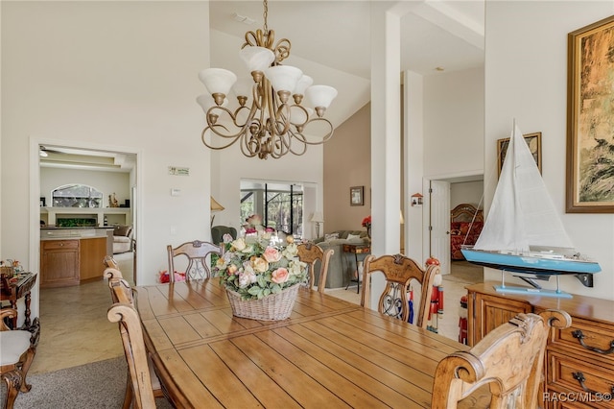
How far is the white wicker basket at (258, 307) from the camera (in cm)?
156.7
